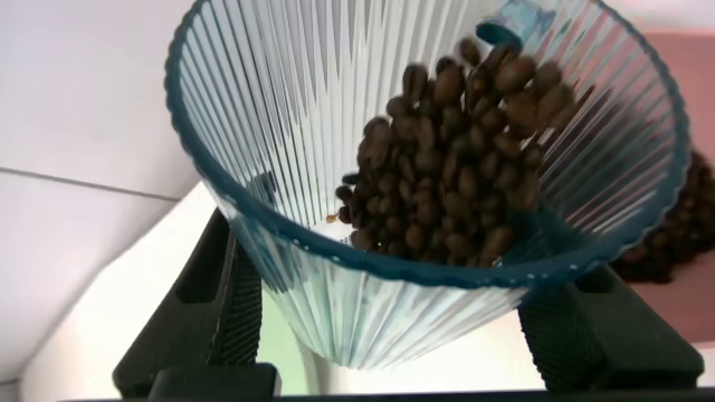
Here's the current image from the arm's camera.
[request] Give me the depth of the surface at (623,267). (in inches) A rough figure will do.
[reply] Approx. 8in.
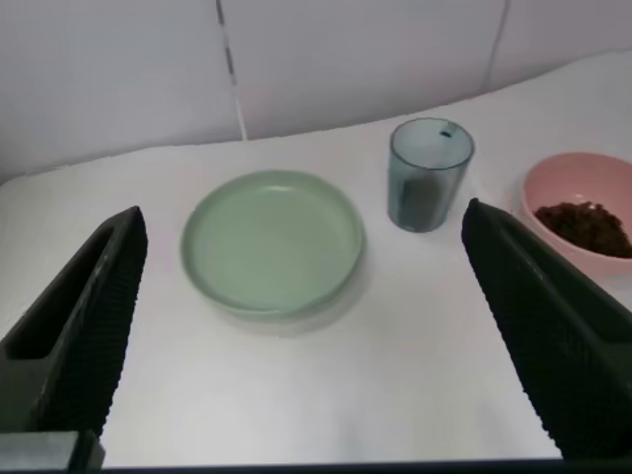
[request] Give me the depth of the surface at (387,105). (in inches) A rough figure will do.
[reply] Approx. 28in.
